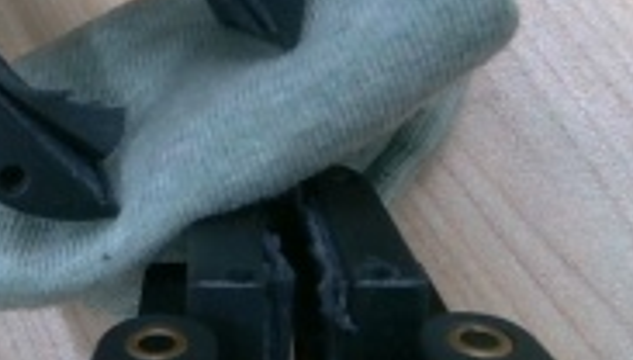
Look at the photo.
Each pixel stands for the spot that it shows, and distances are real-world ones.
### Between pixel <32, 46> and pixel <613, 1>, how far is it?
0.098 meters

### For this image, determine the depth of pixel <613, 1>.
0.126 meters

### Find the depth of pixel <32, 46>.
0.130 meters

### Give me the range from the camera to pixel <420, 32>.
0.076 meters

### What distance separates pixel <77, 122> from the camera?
0.085 meters

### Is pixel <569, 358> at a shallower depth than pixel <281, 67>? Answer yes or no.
no

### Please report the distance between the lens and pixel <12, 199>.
0.076 meters

